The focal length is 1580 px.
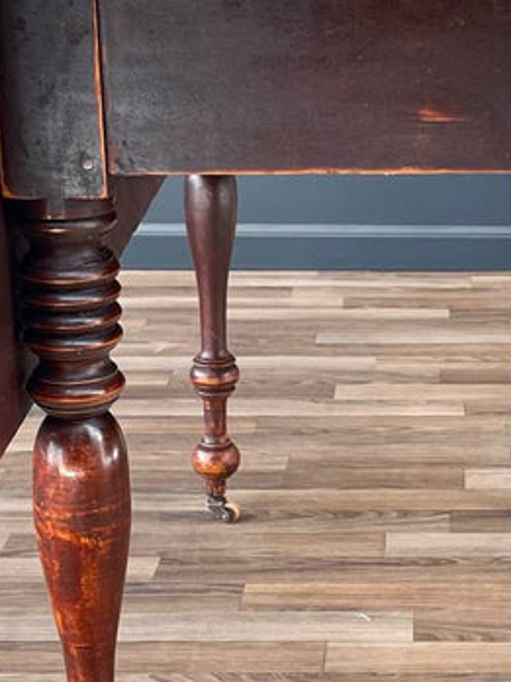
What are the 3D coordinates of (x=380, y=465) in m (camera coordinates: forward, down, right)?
(2.29, 0.18, 0.18)

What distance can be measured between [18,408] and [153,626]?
76 cm

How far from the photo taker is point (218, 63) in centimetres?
101

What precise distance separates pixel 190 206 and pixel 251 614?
0.50 metres

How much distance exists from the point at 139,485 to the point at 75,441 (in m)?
1.15

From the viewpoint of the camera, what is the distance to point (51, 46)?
3.30 ft

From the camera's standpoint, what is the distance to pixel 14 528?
212cm

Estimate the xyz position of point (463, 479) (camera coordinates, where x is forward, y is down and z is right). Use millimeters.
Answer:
(2215, 195, 293)

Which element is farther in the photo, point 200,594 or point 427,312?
point 427,312

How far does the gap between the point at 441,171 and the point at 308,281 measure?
7.79 ft

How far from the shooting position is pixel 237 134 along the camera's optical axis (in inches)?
40.1

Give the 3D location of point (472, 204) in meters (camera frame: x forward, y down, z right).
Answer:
(3.46, -0.30, 0.48)

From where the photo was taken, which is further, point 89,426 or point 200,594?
point 200,594

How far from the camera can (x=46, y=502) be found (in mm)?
1100

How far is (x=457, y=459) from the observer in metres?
2.29

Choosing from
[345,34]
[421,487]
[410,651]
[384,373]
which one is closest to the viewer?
[345,34]

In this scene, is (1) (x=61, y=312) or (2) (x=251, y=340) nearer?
(1) (x=61, y=312)

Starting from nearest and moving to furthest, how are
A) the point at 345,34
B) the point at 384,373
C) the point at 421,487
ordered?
the point at 345,34 → the point at 421,487 → the point at 384,373

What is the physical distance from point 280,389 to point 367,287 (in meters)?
0.75

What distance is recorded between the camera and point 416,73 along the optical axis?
1.00 metres

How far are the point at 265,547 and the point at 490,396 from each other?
2.25ft

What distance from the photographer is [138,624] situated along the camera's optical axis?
1817mm

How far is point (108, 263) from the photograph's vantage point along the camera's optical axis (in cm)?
108
